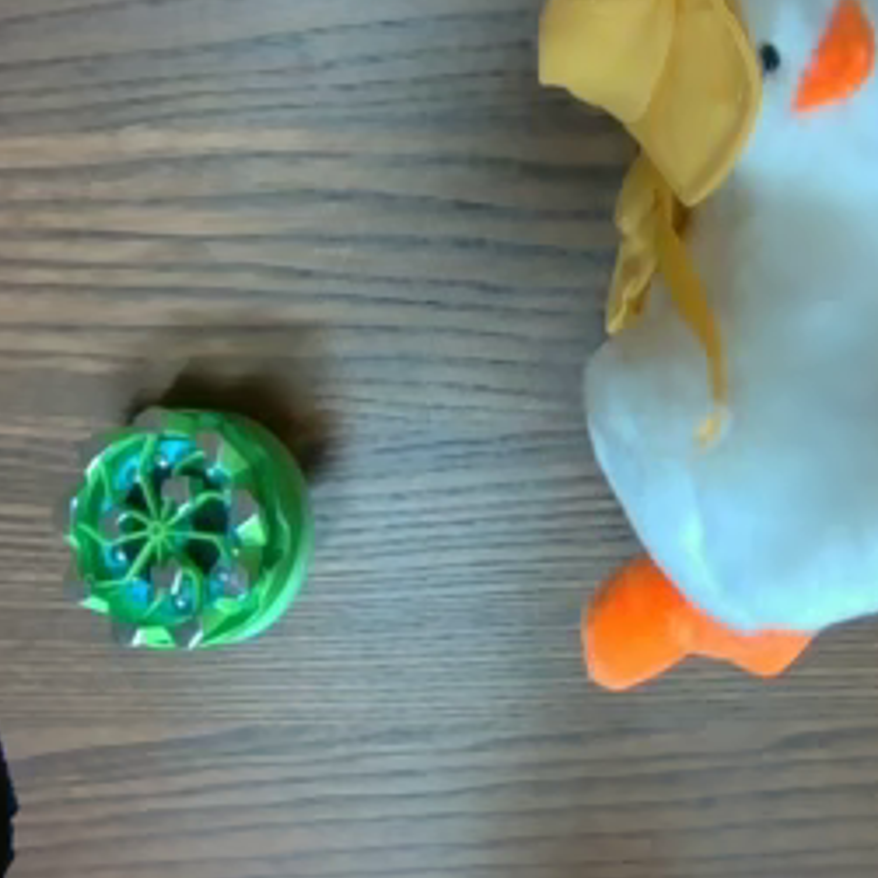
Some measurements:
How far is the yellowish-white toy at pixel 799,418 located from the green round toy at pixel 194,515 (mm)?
129 mm
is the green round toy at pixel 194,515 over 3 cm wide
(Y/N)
Y
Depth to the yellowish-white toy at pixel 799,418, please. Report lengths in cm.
17.7 cm
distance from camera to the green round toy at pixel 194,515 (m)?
0.236 m
